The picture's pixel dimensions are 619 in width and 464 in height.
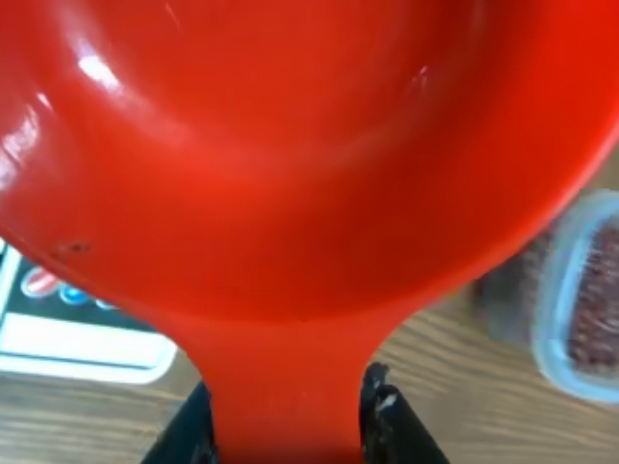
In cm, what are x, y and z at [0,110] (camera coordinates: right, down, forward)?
(-4.6, -1.8, 9.1)

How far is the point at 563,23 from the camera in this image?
9.4cm

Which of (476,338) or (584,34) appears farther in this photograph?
(476,338)

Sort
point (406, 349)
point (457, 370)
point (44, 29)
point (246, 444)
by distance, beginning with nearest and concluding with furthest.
point (246, 444) < point (44, 29) < point (406, 349) < point (457, 370)

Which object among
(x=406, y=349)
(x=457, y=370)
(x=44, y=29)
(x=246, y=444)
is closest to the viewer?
(x=246, y=444)

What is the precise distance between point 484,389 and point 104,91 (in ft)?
1.228

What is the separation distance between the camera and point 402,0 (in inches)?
4.28

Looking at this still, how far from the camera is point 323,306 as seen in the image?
3.38 inches

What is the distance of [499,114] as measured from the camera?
0.100m

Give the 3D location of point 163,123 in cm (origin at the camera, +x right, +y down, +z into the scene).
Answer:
(-2.6, -1.9, 10.9)

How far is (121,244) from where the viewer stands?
9.1cm

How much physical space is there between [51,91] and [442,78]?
0.067 metres

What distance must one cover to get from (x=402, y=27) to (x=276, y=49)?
0.023 m

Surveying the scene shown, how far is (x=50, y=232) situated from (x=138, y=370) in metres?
0.193

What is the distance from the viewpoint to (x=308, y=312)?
8.5cm

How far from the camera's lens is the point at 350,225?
0.333 feet

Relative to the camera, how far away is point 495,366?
0.424 metres

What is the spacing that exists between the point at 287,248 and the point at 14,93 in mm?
49

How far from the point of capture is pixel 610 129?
83 mm

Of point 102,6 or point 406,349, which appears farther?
point 406,349

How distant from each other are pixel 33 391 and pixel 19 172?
0.650 ft

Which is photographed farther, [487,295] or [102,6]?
[487,295]

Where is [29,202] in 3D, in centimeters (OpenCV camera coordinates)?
(-4.0, -0.4, 8.8)
